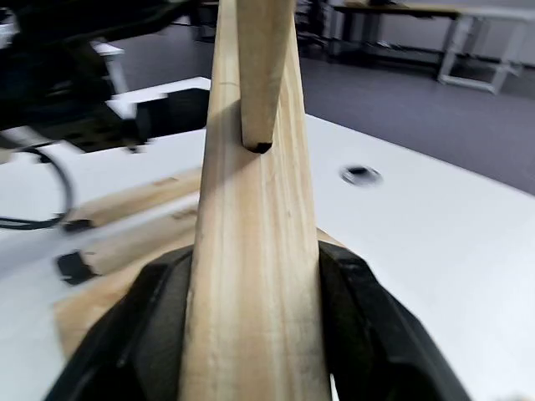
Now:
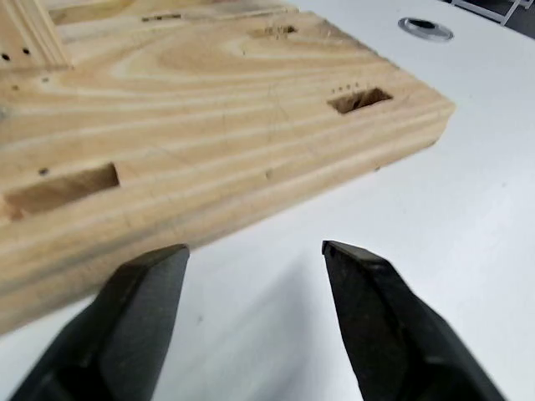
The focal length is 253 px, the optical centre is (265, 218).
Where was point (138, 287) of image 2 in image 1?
on the gripper
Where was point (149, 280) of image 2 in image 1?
on the gripper
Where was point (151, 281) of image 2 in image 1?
on the gripper
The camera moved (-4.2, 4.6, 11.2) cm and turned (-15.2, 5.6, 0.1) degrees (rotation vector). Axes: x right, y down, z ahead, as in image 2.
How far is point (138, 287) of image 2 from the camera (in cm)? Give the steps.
Match in image 1: it moves with the camera, so can't triangulate
Depth by eye ≈ 6.4 cm
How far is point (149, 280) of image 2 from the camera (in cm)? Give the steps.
Match in image 1: it moves with the camera, so can't triangulate
Depth by eye ≈ 6.9 cm
